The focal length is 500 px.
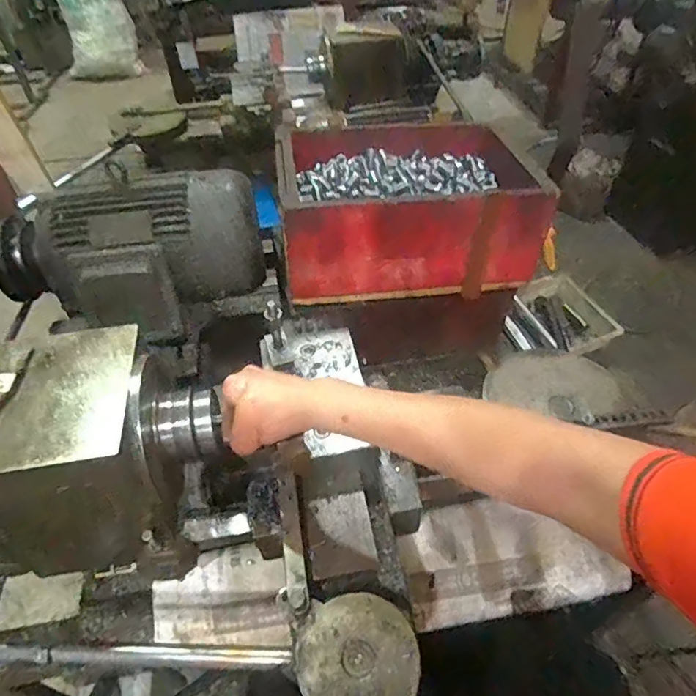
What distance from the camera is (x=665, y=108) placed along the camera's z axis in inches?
49.61

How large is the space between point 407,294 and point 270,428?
36.8 centimetres

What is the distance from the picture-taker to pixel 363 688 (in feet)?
1.321

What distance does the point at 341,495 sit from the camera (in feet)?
1.739

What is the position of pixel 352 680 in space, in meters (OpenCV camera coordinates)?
(0.004, 0.271, 0.407)

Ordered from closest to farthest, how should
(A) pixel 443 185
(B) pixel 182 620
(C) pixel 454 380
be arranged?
(B) pixel 182 620, (A) pixel 443 185, (C) pixel 454 380

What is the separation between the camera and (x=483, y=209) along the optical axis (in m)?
0.640

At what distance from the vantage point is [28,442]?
0.418m

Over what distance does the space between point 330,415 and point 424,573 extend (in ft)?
1.031

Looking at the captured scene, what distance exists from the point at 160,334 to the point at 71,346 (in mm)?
233

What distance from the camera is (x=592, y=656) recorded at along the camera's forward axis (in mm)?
616

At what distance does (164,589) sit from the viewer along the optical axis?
602 millimetres

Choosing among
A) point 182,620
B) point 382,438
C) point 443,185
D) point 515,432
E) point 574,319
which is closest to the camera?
point 515,432

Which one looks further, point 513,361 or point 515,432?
point 513,361

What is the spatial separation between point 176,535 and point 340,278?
0.375m

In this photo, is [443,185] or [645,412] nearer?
[645,412]

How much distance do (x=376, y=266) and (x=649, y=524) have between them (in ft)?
1.557

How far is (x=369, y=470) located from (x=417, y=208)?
1.069 feet

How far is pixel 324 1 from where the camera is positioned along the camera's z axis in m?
2.429

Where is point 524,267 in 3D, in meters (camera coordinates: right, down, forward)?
(0.254, -0.116, 0.721)

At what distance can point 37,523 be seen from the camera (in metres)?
0.479

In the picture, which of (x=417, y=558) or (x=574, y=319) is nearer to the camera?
(x=417, y=558)

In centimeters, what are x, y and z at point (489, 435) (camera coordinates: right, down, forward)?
(10.0, 6.2, 35.3)
